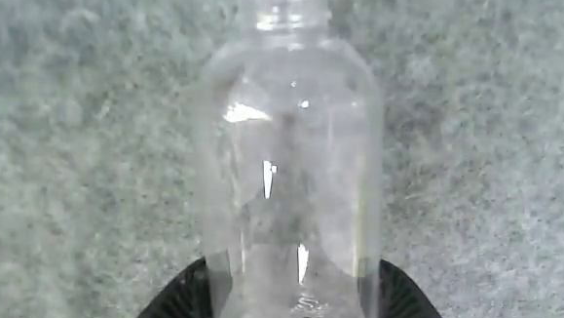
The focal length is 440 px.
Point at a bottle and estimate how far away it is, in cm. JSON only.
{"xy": [289, 111], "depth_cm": 11.5}
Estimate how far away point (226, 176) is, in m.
0.119
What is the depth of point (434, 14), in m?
0.123
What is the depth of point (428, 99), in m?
0.129
